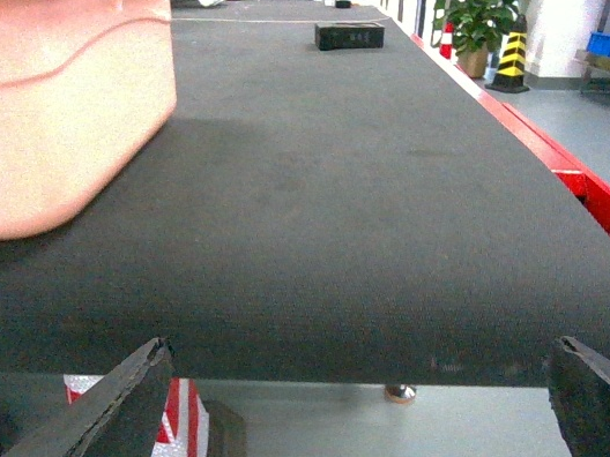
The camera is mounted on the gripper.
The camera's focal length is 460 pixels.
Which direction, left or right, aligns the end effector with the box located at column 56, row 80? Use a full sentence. To line up with the box located at column 56, row 80, the gripper must shift left.
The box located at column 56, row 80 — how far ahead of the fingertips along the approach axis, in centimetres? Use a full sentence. In the pointing direction, the distance still to close between the jaws and the box located at column 56, row 80 is 18.6 centimetres.
